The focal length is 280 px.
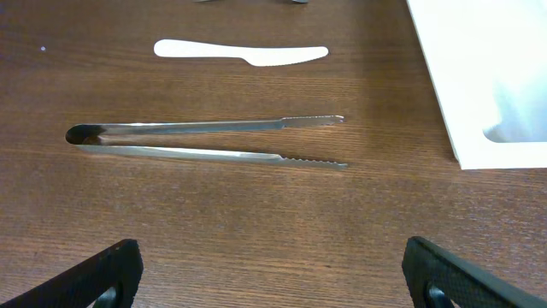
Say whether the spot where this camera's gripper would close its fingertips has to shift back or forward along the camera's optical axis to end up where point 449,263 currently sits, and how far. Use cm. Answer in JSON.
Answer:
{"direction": "back", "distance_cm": 2.3}

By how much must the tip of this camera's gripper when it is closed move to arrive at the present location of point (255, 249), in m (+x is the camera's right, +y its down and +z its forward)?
(-0.012, 0.030, 0.093)

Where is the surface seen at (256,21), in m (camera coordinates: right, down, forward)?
(-0.019, -0.139, 0.290)

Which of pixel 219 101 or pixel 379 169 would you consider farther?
pixel 219 101

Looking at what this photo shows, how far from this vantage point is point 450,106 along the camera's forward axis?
0.549ft

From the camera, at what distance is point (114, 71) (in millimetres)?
280

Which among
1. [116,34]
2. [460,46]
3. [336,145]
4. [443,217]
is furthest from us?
[116,34]

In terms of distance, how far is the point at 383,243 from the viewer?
182 millimetres

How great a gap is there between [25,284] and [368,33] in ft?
1.134

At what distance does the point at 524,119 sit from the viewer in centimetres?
20.7

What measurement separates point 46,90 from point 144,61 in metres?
0.103

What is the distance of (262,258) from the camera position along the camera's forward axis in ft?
0.607

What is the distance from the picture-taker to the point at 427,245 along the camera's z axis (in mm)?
84

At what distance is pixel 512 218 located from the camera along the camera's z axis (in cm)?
18.0

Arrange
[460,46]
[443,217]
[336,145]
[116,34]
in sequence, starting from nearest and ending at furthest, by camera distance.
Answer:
[443,217] → [336,145] → [460,46] → [116,34]

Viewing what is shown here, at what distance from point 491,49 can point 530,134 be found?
0.281 feet

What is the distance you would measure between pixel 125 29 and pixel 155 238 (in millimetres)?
243

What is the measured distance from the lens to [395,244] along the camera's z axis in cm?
18.1

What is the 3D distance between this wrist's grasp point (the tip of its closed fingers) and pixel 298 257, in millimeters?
96

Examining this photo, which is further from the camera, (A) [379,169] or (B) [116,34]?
(B) [116,34]

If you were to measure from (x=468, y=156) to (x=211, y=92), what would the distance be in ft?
0.664

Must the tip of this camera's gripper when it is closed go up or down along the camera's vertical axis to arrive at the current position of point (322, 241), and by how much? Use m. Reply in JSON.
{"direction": "down", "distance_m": 0.025}

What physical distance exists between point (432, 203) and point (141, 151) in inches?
8.98

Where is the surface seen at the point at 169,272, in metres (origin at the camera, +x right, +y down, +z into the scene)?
(-0.071, 0.080, 0.187)

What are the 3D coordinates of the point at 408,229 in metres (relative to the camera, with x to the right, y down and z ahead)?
(0.089, 0.050, 0.183)

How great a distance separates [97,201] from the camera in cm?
21.7

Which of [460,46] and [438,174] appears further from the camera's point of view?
[460,46]
